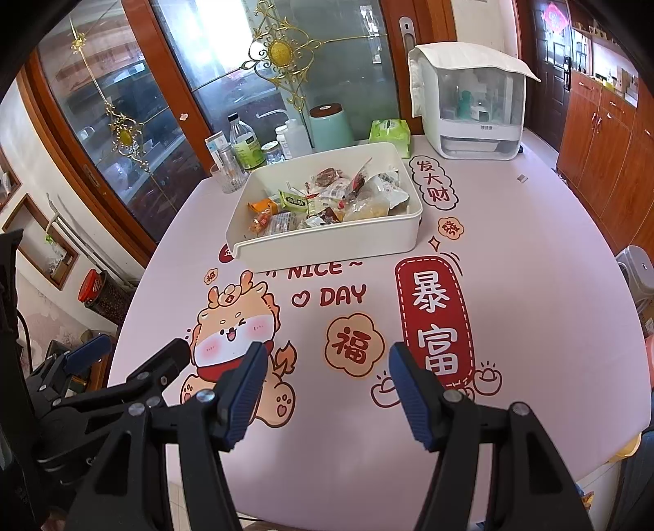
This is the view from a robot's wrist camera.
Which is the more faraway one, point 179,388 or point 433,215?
The more distant is point 433,215.

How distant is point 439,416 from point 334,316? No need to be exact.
Best guess: 28cm.

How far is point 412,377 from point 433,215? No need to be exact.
Best guess: 40cm.

